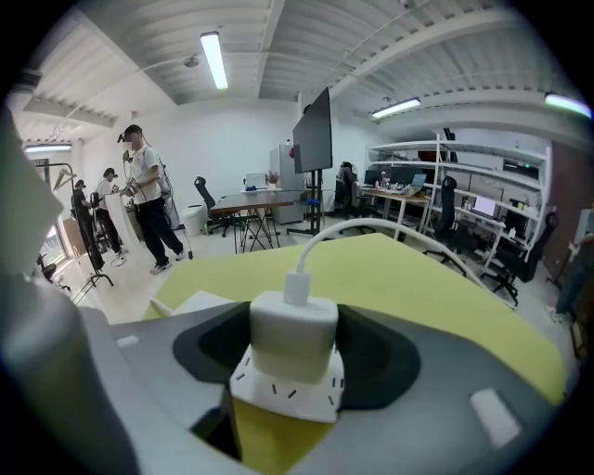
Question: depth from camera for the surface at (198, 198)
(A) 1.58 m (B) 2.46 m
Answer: (B)

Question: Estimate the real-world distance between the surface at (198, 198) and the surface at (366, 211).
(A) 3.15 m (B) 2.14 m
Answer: (A)

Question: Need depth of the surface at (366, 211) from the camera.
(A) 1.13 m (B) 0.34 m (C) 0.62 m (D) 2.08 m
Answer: (D)

